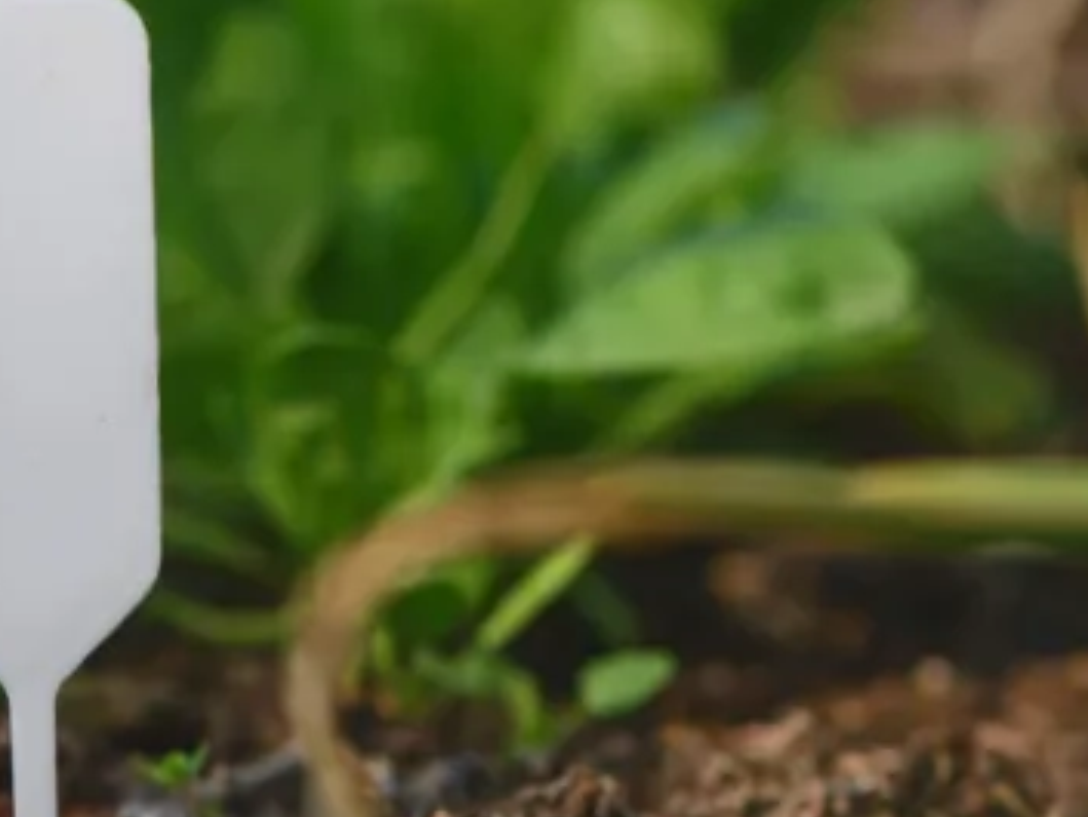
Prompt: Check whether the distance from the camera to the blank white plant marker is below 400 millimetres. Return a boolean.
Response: False

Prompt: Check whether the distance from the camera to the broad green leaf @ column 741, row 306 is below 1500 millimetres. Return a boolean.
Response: True

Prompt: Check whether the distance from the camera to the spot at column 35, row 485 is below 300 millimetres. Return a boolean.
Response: False

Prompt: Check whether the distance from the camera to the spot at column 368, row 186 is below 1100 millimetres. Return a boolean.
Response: True

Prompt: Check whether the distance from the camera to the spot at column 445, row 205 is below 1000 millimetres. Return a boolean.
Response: True

